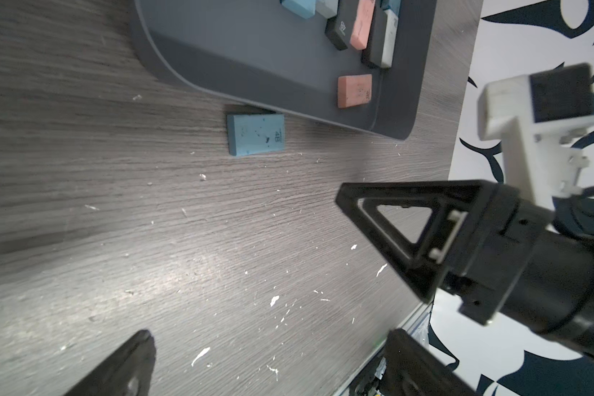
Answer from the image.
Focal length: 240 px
Operator: Which way, left or right, would I slide the gripper in a photo edit to move it away from the pink eraser at column 354, row 84?
Robot: left
Operator: In the camera view, which side of the pink eraser at column 354, row 84, right or left, faces toward the gripper?
Robot: left
